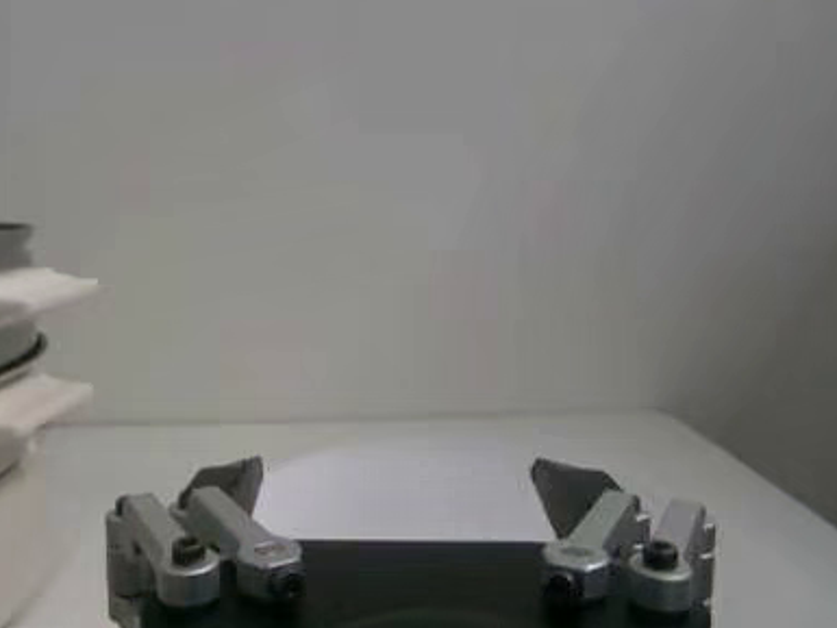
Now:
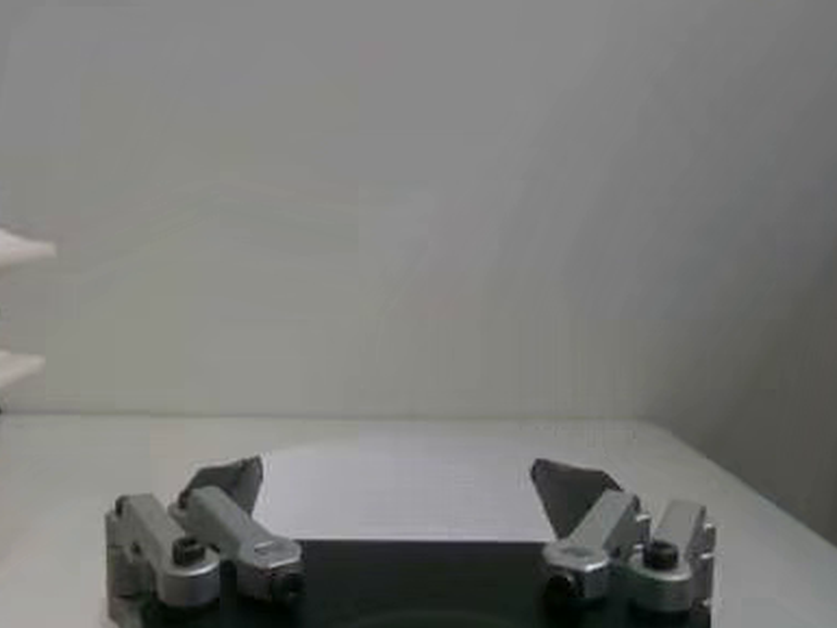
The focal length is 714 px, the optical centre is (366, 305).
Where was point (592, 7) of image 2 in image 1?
[593, 14]
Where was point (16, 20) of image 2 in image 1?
[38, 52]
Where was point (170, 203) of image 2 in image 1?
[192, 220]
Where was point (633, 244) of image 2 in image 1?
[641, 242]
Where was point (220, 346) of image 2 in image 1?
[245, 355]
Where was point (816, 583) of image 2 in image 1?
[821, 568]
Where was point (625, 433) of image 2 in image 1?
[638, 425]
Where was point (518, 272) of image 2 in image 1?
[529, 273]
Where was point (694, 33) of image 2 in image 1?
[694, 35]
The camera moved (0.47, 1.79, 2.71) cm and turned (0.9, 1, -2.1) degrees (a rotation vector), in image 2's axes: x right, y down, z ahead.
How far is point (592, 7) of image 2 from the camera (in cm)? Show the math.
Match in image 1: (593, 14)
Lens distortion: small
With the camera's turn undone = (593, 14) rotated by (-0.9, -1, 2.1) degrees = (588, 37)
Shift in y = 37 - 7 = 30 px
Pixels from centre = 37 - 305 = -268 px
Depth = (focal length · move down - pixels from centre · move ahead) / shift = (714 · 1.79 - (-268) · 2.71) / 30 = (1278.06 - (-726.28)) / 30 = 2004.34 / 30 = 66.8 cm
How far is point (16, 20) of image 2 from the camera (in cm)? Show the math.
Match in image 1: (38, 52)
Lens distortion: small
With the camera's turn undone = (38, 52) rotated by (-0.9, -1, 2.1) degrees = (34, 50)
Shift in y = 50 - 20 = 30 px
Pixels from centre = 50 - 305 = -255 px
Depth = (focal length · move down - pixels from centre · move ahead) / shift = (714 · 1.79 - (-255) · 2.71) / 30 = (1278.06 - (-691.05)) / 30 = 1969.11 / 30 = 65.6 cm
